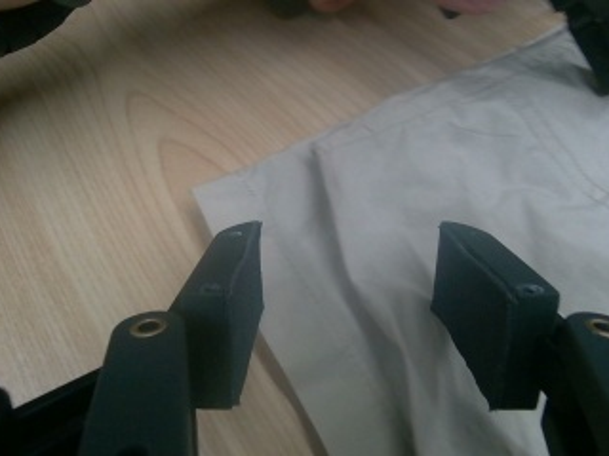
Q1. Is the point at column 446, row 356 more than 0.2 m from where the picture was taken?
A1. no

Q2. Length of the straight line joining the point at column 14, row 276 and the point at column 520, row 21? Answer in a sentence.
A2. As the crow flies, the point at column 14, row 276 to the point at column 520, row 21 is 0.216 m.

Q3. I'd like the distance from the camera to the point at column 248, row 29. Answer in a sentence.
A3. In this image, the depth of the point at column 248, row 29 is roughly 0.176 m.

Q4. Let me know whether the point at column 158, row 21 is farther from the camera than 0.09 m.
A4. yes

Q5. I'd like the distance from the camera to the point at column 294, row 202. Answer in a sentence.
A5. The distance from the camera to the point at column 294, row 202 is 0.114 m.

